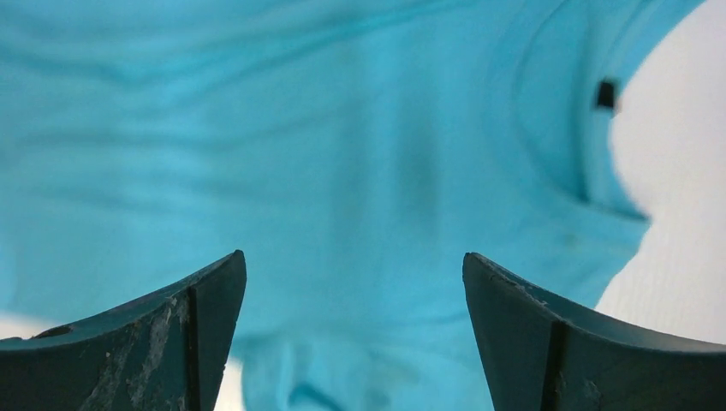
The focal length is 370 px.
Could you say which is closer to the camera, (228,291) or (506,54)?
(228,291)

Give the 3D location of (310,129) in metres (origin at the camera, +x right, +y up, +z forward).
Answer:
(-0.036, 0.053, 0.249)

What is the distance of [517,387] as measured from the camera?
9.8cm

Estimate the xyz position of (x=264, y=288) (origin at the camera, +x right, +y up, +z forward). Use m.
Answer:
(-0.072, -0.058, 0.270)

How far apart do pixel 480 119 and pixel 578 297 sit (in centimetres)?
13.2

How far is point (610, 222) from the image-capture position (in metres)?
0.231

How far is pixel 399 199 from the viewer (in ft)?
0.812

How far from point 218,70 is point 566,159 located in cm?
23.6

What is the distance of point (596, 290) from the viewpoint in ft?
0.782

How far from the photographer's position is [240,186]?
0.262 meters

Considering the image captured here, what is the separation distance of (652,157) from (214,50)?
29.0 cm

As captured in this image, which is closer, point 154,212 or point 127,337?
point 127,337

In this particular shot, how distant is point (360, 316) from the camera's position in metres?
0.262

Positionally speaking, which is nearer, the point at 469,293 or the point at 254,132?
the point at 469,293

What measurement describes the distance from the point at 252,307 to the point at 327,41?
194 millimetres

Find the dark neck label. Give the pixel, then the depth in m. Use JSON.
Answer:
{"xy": [605, 94], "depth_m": 0.222}

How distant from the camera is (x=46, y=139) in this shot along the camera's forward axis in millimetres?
276

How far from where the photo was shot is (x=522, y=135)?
0.231 m
